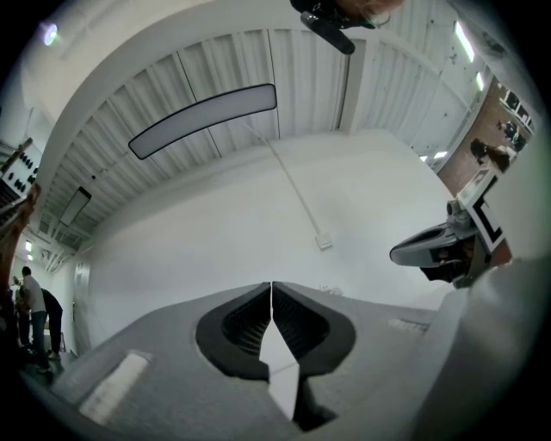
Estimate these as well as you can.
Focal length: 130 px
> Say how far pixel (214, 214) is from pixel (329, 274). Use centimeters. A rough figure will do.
about 93 centimeters
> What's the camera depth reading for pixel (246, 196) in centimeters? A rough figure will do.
about 104 centimeters
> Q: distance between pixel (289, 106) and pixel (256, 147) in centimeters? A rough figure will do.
about 59 centimeters
